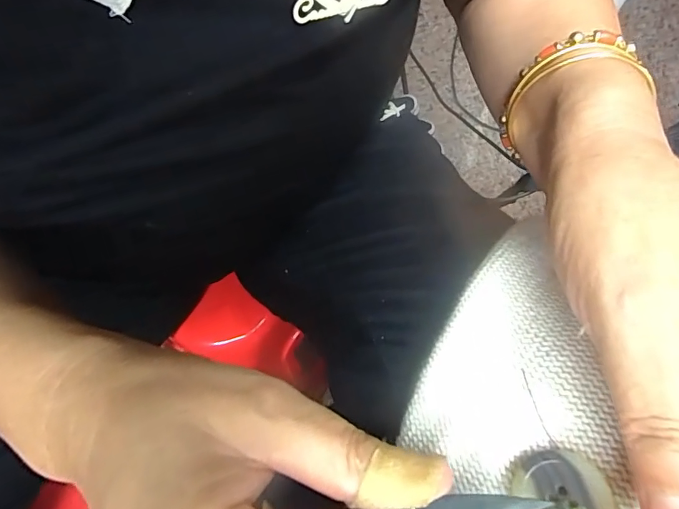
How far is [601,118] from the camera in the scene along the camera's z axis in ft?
0.48

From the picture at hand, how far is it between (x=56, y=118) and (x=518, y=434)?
0.20 m

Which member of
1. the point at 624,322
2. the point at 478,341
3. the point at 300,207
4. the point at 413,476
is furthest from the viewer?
the point at 300,207

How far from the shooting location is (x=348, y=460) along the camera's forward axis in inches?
5.38

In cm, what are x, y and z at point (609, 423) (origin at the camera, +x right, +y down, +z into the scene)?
(8.1, 5.0, 13.9)

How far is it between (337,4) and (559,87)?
9.5 cm

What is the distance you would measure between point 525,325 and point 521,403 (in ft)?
0.09

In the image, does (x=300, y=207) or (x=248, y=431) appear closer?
(x=248, y=431)

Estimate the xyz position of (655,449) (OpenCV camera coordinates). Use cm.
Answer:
(7.5, 4.6, 10.9)

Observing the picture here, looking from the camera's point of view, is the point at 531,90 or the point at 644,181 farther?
the point at 531,90

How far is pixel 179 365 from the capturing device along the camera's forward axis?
0.15m

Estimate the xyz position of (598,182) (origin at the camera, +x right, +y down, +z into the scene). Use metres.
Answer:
(0.075, -0.021, 0.129)

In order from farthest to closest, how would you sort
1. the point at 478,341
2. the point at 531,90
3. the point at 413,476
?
the point at 531,90
the point at 478,341
the point at 413,476

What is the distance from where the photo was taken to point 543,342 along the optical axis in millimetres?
156

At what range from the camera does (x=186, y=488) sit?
0.12 meters

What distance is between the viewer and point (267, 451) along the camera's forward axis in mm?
137

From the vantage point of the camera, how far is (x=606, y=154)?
13.4cm

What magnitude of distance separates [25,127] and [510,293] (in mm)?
191

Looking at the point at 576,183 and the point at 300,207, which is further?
the point at 300,207

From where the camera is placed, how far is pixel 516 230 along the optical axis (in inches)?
7.70

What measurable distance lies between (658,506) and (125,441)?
0.447 ft

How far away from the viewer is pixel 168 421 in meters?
0.14

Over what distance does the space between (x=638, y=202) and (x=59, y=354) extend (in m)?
0.19
